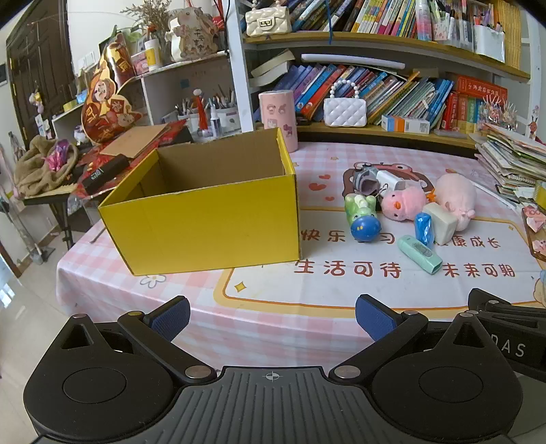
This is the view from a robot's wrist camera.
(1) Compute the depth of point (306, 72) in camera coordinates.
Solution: 0.669 metres
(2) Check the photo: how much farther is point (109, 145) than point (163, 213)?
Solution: 0.518 metres
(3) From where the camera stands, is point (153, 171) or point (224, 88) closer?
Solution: point (153, 171)
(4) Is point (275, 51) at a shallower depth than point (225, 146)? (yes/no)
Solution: no
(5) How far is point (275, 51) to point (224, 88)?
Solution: 0.338 metres
